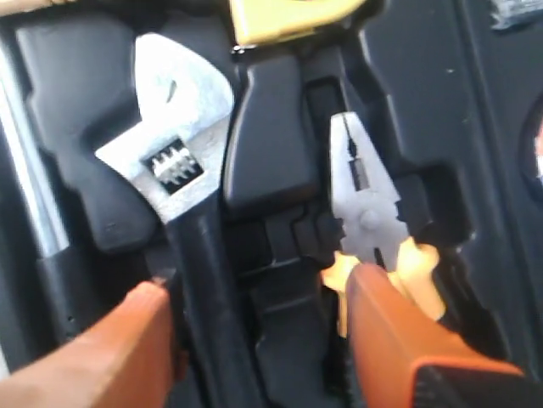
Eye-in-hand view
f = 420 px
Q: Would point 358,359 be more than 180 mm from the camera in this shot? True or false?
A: false
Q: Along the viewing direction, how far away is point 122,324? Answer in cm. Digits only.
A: 8.4
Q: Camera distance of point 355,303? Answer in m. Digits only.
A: 0.110
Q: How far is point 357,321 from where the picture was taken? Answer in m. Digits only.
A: 0.109
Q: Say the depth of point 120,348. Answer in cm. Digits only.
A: 7.5
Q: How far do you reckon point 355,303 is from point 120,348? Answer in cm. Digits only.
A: 6.1
